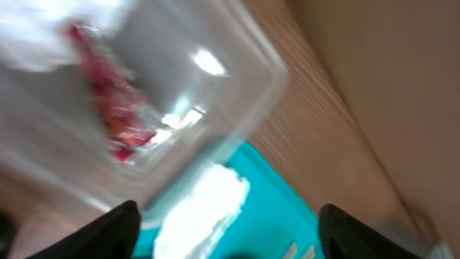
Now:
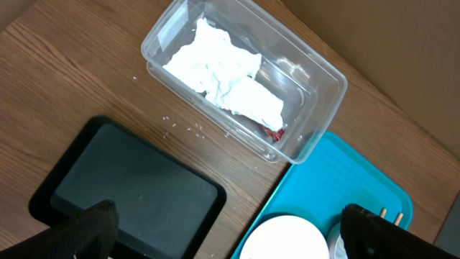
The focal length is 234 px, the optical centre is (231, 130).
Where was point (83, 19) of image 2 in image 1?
out of view
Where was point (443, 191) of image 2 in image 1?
[366, 219]
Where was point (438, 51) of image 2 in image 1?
[450, 54]
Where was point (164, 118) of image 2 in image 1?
out of view
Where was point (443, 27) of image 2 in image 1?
out of view
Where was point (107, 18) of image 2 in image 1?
out of view
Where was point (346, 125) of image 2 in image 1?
[275, 131]
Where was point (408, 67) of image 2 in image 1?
[387, 67]
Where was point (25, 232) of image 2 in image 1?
out of view
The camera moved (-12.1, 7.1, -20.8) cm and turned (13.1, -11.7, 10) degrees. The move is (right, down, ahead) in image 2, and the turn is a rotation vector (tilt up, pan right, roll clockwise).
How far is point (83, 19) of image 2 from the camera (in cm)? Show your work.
In image 1: out of view, so can't triangulate
Depth by eye ≈ 42.9 cm
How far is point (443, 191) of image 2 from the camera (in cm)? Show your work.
In image 1: (366, 219)
Lens distortion: small
Without the rotation = (366, 219) rotated by (-13.1, 11.7, -10) degrees = (488, 272)
Disparity in y = 272 - 191 = 81 px
Pixels from centre = 272 - 130 = 142 px
Depth = (focal length * move down - pixels from centre * move ahead) / disparity = (234 * 7.1 - 142 * (-20.8)) / 81 = (1661.4 - (-2953.6)) / 81 = 4615 / 81 = 57.0 cm
